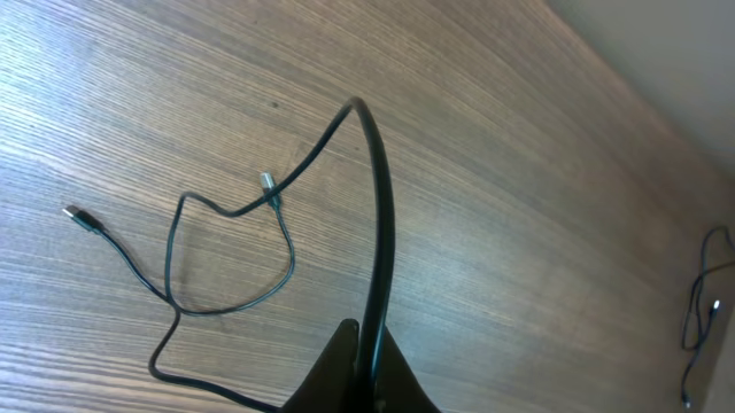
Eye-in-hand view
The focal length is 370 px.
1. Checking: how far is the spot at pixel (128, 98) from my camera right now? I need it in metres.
approximately 0.278 metres
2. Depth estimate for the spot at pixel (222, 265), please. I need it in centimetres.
approximately 32.0 centimetres
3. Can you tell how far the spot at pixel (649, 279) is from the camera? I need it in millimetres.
approximately 614 millimetres
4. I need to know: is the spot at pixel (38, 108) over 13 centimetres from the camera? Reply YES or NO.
YES
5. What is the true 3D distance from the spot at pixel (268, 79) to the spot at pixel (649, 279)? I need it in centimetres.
approximately 66.9 centimetres
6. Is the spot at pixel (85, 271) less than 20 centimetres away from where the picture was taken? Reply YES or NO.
NO
